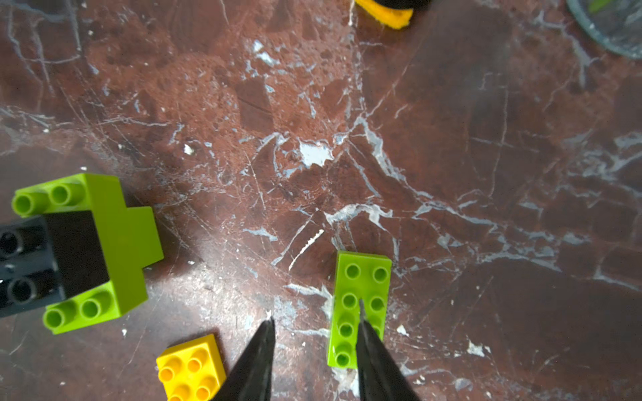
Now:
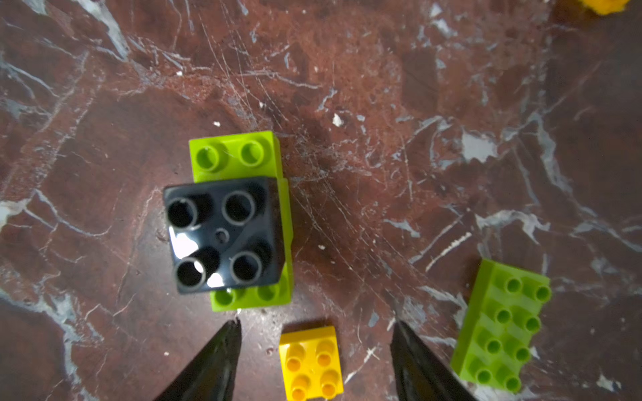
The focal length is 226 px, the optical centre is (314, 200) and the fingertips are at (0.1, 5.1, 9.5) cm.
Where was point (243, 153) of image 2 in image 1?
[53, 195]
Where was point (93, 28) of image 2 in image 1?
out of view
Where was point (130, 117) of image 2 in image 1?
[7, 175]
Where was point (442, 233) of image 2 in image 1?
[297, 234]
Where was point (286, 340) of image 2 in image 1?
[165, 353]
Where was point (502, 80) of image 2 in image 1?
[325, 94]
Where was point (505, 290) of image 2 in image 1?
[346, 276]
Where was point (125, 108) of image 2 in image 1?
[3, 167]
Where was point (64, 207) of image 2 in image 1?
out of view
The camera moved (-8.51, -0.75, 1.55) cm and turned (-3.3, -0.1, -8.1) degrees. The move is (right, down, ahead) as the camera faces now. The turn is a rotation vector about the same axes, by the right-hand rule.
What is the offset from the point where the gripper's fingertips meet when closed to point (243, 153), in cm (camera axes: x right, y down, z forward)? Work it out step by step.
In image 1: (53, 195)
Lens distortion: small
With the camera's turn undone = (53, 195) rotated by (3.3, 0.1, 8.1) degrees = (56, 145)
Disparity in x = 56 − 243 = -187 px
Pixels from centre = 56 − 314 = -258 px
Depth = (focal length × move right − pixels from centre × move ahead) / disparity = (226 × (-8.51) − (-258) × 1.55) / (-187) = (-1923.26 − (-399.9)) / (-187) = -1523.36 / (-187) = 8.1 cm
Right of the camera = (x − centre x) × depth / focal length = (243 − 314) × 8.1 / 226 = -2.5 cm
Down from the camera = (y − centre y) × depth / focal length = (153 − 200) × 8.1 / 226 = -1.7 cm
Offset = (right, down, depth) − fingertips = (-2.5, -1.7, 8.1) − (0.1, 5.1, 9.5) = (-2.6, -6.8, -1.4) cm
Between the fingers? no
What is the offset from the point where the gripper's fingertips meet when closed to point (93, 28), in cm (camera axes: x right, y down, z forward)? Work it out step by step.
In image 1: out of view, so can't triangulate
Estimated depth ≈ 11.7 cm
Right of the camera ≈ -11.5 cm
Down from the camera ≈ -8.4 cm
Offset = (right, down, depth) − fingertips = (-11.5, -8.4, 11.7) − (0.1, 5.1, 9.5) = (-11.6, -13.5, 2.2) cm
Between the fingers? no
